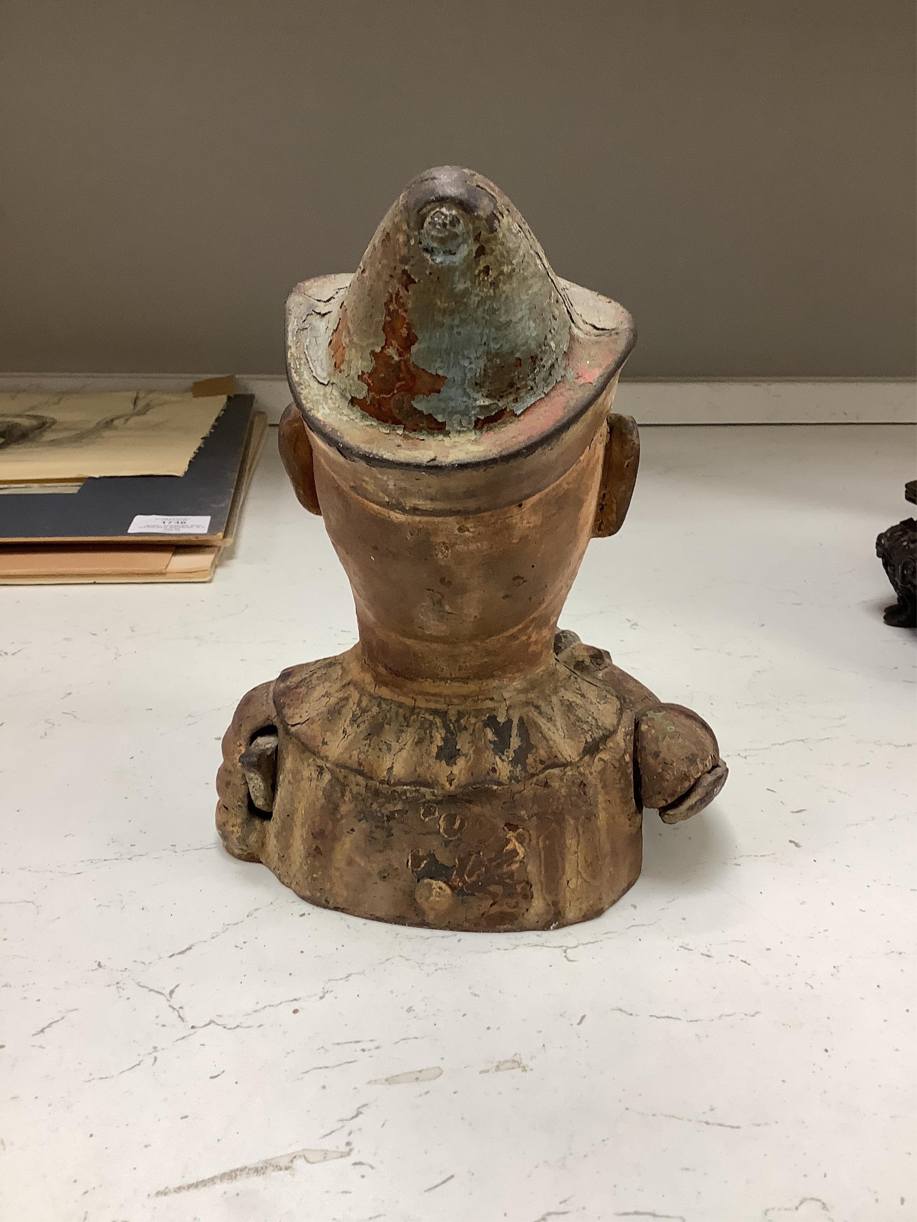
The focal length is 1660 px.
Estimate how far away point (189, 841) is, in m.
0.571
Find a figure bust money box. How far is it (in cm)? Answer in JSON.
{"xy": [461, 594], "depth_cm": 48.4}
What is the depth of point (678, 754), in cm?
52.8
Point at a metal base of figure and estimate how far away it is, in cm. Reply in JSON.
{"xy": [459, 791], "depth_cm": 50.6}
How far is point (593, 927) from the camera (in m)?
0.528
